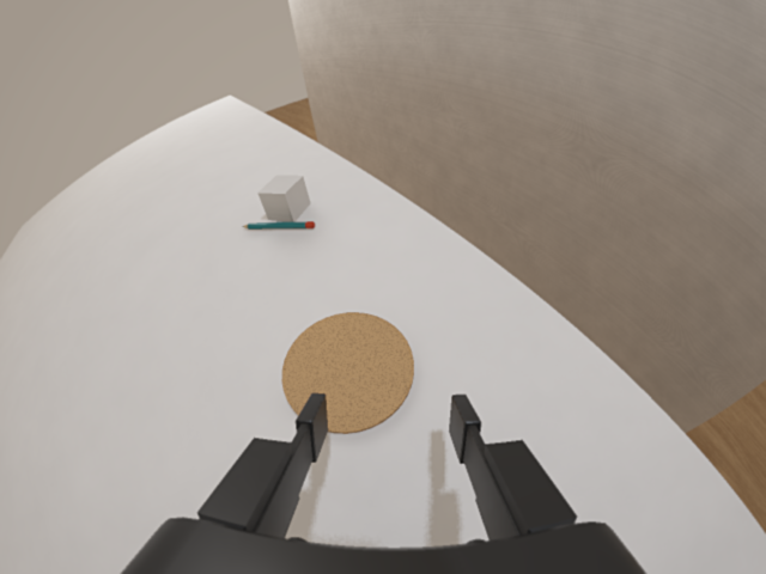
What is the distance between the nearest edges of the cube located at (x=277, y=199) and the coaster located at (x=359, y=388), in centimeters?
14.2
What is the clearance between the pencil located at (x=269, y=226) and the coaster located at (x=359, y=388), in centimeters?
11.8
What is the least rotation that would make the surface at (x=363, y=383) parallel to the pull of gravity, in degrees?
90
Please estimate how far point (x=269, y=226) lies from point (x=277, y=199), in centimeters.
3.2
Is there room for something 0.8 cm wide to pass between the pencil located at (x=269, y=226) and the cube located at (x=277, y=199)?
No
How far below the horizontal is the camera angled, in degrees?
48
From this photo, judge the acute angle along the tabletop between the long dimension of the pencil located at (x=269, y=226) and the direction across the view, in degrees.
10
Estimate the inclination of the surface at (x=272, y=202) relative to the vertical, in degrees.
0
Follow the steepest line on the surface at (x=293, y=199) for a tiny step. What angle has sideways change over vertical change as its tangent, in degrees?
1
